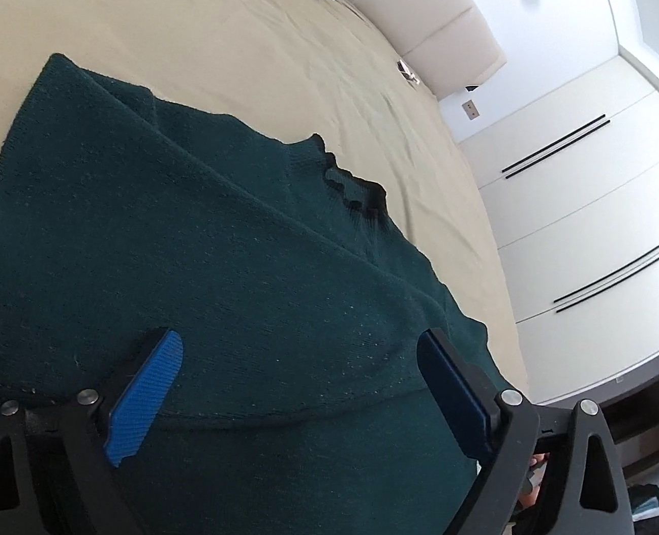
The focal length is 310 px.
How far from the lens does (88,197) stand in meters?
0.100

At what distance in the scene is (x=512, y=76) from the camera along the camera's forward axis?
1641 mm

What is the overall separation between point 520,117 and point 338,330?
8.202ft

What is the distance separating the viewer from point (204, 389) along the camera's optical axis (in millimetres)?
118

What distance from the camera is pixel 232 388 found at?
0.420 feet

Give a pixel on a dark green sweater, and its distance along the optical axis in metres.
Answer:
[206,272], 0.136 metres

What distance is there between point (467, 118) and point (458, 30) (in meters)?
0.826

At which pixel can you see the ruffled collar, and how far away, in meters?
[354, 185], 0.298 meters

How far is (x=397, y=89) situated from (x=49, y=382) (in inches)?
39.16

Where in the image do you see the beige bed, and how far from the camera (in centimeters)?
[115,8], 12.7 centimeters

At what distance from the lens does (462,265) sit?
1.860ft

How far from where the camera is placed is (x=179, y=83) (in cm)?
16.3

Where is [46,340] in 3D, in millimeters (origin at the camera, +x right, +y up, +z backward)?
(-95, -28, -73)

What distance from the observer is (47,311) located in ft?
0.250

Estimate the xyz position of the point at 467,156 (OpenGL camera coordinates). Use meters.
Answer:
(1.074, 0.823, -2.139)

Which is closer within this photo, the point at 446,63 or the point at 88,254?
the point at 88,254

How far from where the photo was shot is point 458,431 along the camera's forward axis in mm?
82

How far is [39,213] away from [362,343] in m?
0.196

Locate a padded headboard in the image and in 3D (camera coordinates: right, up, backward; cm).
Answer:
[436, 19], at (59.7, 126.3, -118.2)

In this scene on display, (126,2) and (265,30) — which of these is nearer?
(126,2)

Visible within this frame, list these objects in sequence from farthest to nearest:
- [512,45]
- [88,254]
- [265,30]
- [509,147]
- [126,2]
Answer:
[509,147] → [512,45] → [265,30] → [126,2] → [88,254]
